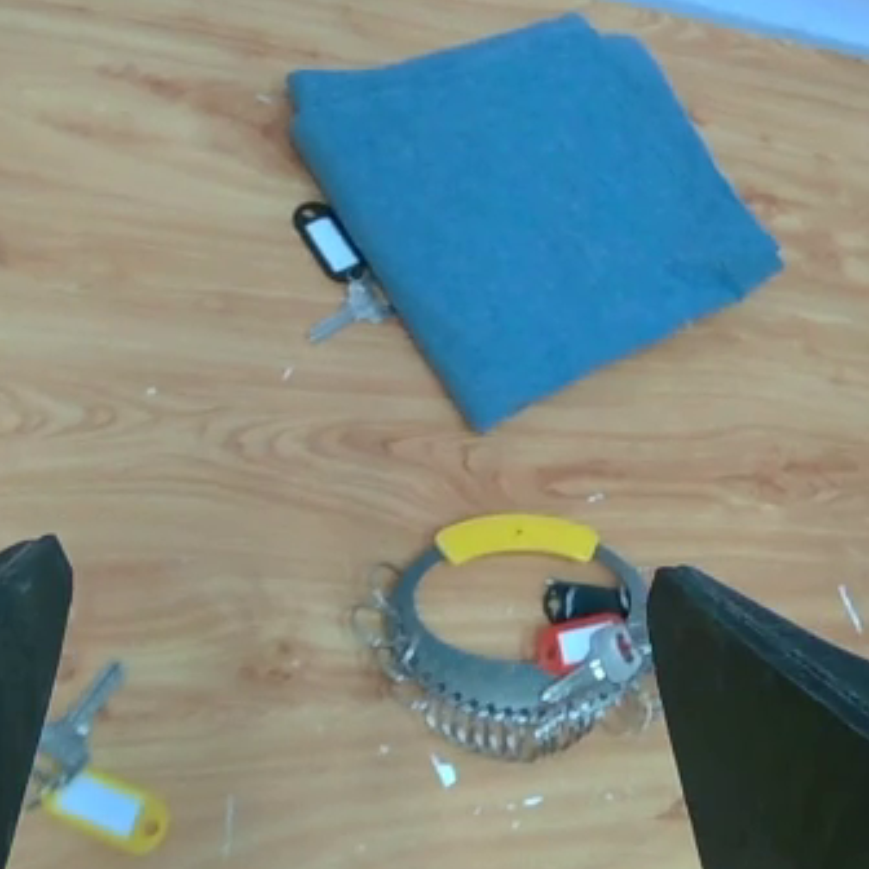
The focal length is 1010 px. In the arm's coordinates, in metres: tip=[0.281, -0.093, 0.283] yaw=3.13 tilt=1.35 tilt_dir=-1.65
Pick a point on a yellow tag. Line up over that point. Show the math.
Yellow tag: pixel (96, 803)
Going straight down, the gripper lands at: (126, 804)
Gap right in the picture ≈ -0.011 m
Gap up in the picture ≈ 0.000 m
Picture right, in the arm's axes = (cos(yaw), sin(yaw)) = (cos(3.13), sin(3.13)) = (-1.000, 0.012)
Picture up, in the arm's axes = (-sin(yaw), cos(yaw)) = (-0.012, -1.000)
Move = gap right · picture right + gap up · picture up = -0.011 · (-1.000, 0.012) + 0.000 · (-0.012, -1.000) = (0.011, 0.000) m
Goal = tip + move = (0.281, -0.093) + (0.011, 0.000) = (0.292, -0.093) m
Length of the move = √(0.011² + 0.000²) = 0.011 m
Lined up already (within 0.02 m)? 0.011 < 0.02, so yes
